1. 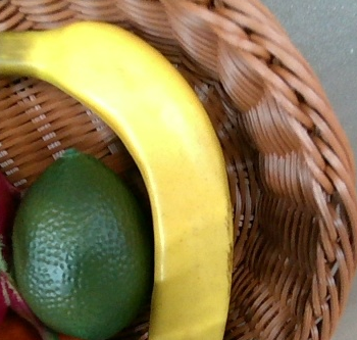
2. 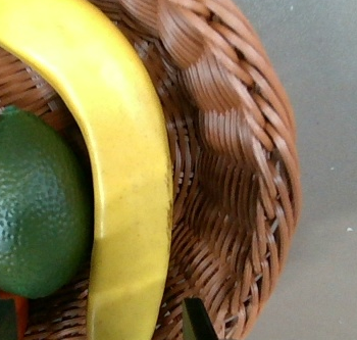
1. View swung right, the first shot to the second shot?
yes
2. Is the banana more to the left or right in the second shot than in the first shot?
left
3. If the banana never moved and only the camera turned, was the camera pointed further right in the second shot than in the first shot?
yes
